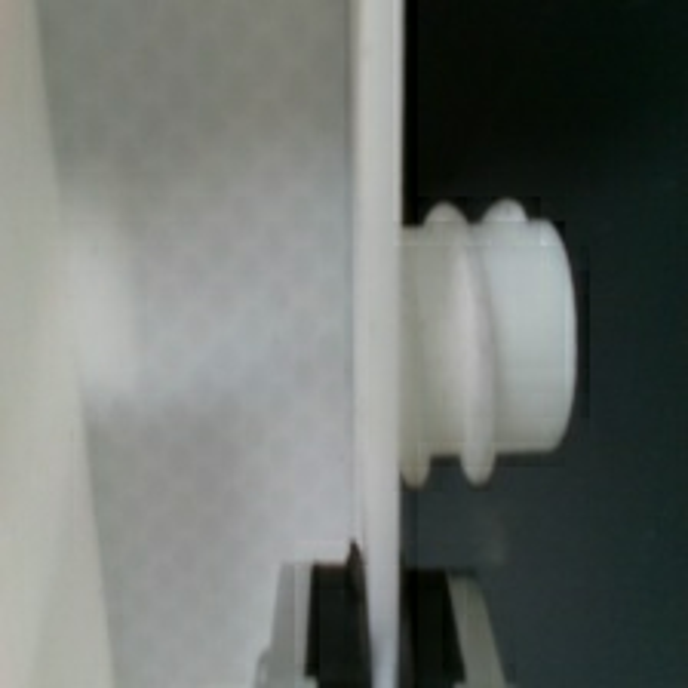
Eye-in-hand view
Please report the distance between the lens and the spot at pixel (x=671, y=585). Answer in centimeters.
12.5 centimeters

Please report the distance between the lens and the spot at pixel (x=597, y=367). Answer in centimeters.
11.3 centimeters

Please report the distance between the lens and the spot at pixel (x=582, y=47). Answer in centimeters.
10.0 centimeters

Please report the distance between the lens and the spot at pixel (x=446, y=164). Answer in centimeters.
10.3 centimeters

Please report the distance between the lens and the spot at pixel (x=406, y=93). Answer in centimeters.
10.0 centimeters

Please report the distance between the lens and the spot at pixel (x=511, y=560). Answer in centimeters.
12.1 centimeters

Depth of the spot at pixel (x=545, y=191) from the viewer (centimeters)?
10.5 centimeters

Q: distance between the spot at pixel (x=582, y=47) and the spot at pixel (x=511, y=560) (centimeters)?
6.8 centimeters

